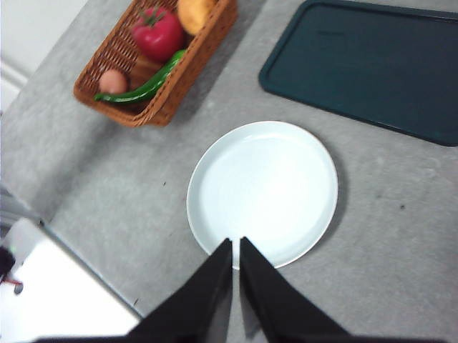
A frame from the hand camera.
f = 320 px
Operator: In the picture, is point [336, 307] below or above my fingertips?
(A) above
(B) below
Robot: B
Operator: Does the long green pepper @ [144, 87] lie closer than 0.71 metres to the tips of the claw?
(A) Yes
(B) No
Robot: A
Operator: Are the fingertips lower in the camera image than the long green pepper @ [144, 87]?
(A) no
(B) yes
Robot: B
